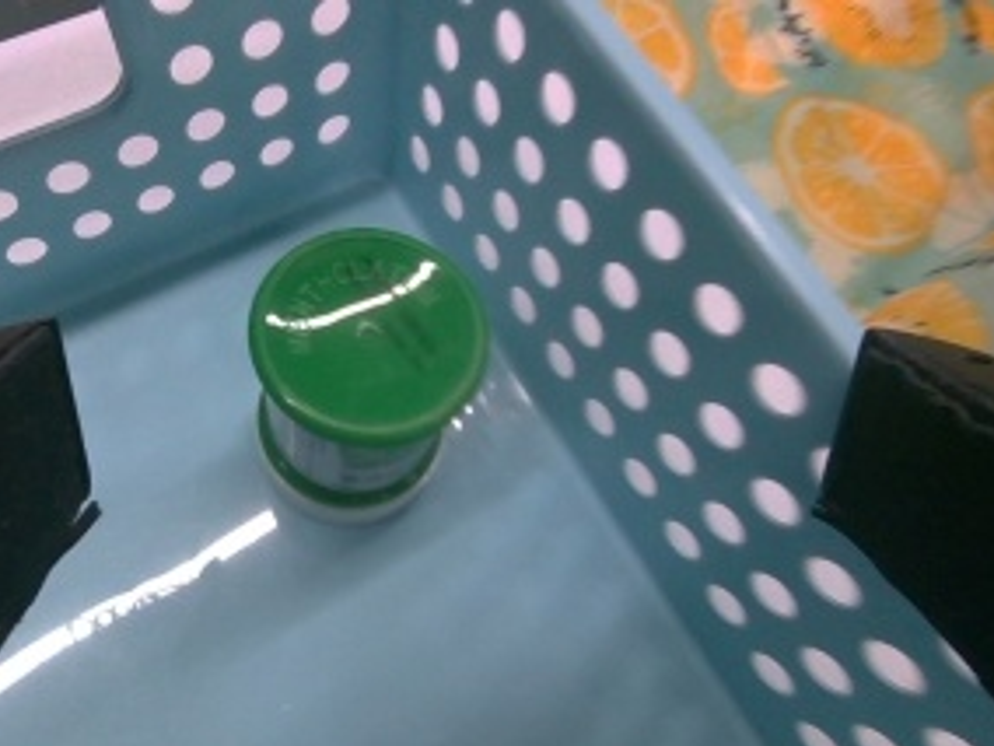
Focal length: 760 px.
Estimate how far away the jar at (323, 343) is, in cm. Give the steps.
True size ≈ 3.8 cm
Edges: (254, 300), (450, 422)
Size in pixels = √((450 − 254)² + (422 − 300)²) = 231 px
Depth = focal length × true size ÷ size in pixels = 760 × 3.8 ÷ 231 = 12.5 cm
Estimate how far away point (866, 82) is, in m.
0.224
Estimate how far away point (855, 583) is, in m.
0.117
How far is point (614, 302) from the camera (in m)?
0.140
